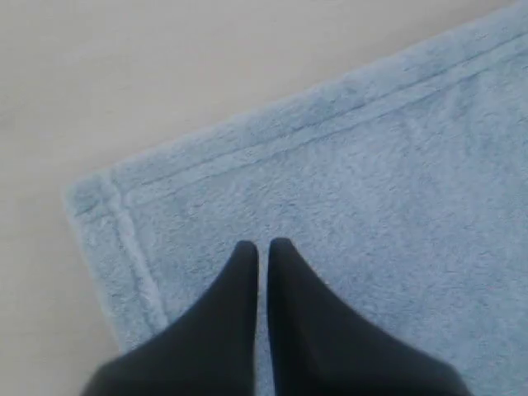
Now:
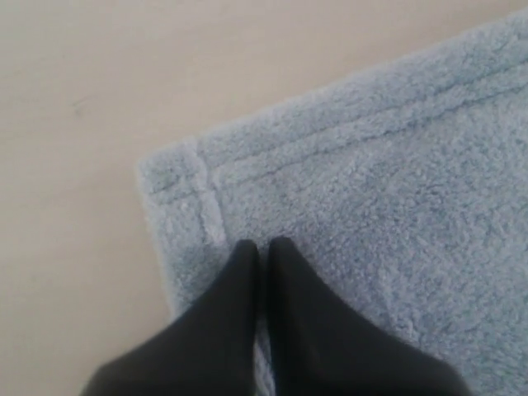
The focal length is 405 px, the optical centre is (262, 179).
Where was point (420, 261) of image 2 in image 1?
hidden
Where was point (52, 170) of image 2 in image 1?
out of view
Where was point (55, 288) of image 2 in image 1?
out of view
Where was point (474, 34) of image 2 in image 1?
[318, 89]
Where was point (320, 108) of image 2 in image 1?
[207, 140]
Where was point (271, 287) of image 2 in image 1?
on the gripper
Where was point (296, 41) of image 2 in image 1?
[193, 85]
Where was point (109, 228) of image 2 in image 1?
[39, 231]
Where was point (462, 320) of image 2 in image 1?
hidden
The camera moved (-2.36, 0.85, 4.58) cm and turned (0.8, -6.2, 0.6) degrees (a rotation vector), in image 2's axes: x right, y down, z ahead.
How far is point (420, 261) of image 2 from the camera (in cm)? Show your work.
Same point in image 1: hidden, so can't triangulate
Estimated depth ~ 12.0 cm
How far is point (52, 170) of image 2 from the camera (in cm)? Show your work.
Same point in image 1: out of view, so can't triangulate
Estimated depth ~ 14.8 cm
